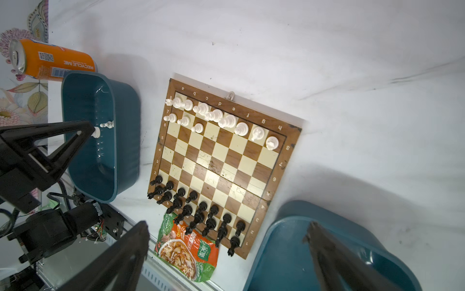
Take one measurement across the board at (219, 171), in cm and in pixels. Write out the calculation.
Physical span: about 23.8 cm
Edges: (156, 145), (274, 194)
Span in the image = sqrt((274 - 156)^2 + (194 - 145)^2) = 128 px
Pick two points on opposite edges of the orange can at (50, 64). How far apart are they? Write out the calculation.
Physical span: about 6.5 cm
Edges: (47, 79), (55, 45)
Span in the image = sqrt((55 - 47)^2 + (79 - 45)^2) = 35 px
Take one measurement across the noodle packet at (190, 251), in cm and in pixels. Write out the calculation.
Physical span: about 14.1 cm
Edges: (159, 229), (214, 269)
Span in the image = sqrt((214 - 159)^2 + (269 - 229)^2) = 68 px
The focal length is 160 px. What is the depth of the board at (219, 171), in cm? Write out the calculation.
Depth = focal length * physical span / span in the image = 160 * 23.8 / 128 = 29.8 cm
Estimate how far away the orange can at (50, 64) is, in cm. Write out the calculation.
Depth = focal length * physical span / span in the image = 160 * 6.5 / 35 = 29.7 cm
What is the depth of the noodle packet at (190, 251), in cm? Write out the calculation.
Depth = focal length * physical span / span in the image = 160 * 14.1 / 68 = 33.2 cm
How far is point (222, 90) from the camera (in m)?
0.28
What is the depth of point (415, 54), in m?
0.19
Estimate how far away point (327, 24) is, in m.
0.21
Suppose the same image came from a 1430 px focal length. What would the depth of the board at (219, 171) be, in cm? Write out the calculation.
Depth = focal length * physical span / span in the image = 1430 * 23.8 / 128 = 265.9 cm
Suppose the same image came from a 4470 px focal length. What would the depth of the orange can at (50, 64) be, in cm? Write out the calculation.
Depth = focal length * physical span / span in the image = 4470 * 6.5 / 35 = 830.1 cm
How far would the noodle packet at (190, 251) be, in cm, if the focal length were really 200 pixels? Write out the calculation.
Depth = focal length * physical span / span in the image = 200 * 14.1 / 68 = 41.5 cm
